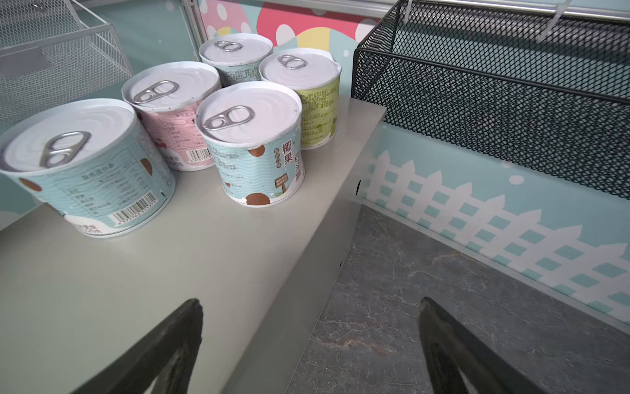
Operator: how far should the hand go to the side and up or down to be in front of the pink-labelled can at column 167, row 91
A rough figure will do.
Robot: 0.11 meters left, then 0.07 meters up.
Operator: Vertical misalignment, gripper frame, to the yellow-green can at column 305, row 69: how much and which way? A rough figure will do.
Robot: 0.09 meters up.
Operator: Under 0.3 meters from my fingertips to the light blue can at column 248, row 118? Yes or no?
Robot: Yes.
Operator: how far ahead of the gripper tips is the pink-labelled can at column 167, row 91 along its axis
A rough figure will do.
Robot: ~0.13 meters.
Operator: fingertips to the yellow-green can at column 305, row 69, forward component along the approach axis only? A rough figure will do.
Robot: ~0.16 meters.
